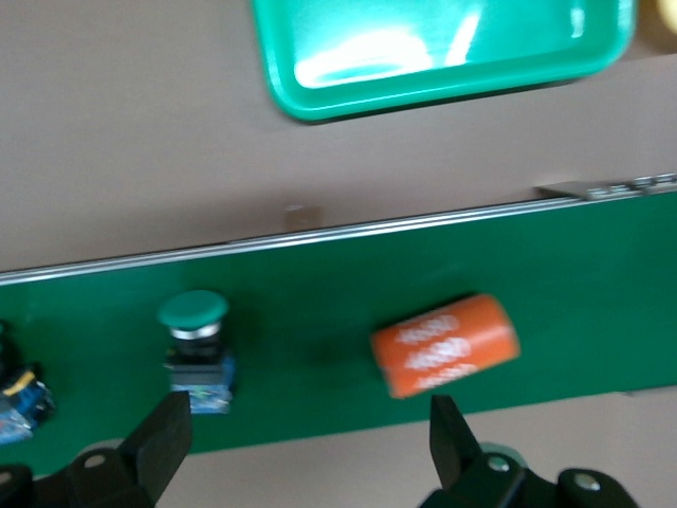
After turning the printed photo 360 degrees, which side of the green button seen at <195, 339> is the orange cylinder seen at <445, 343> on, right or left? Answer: right
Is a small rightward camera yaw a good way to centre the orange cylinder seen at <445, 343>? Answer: yes
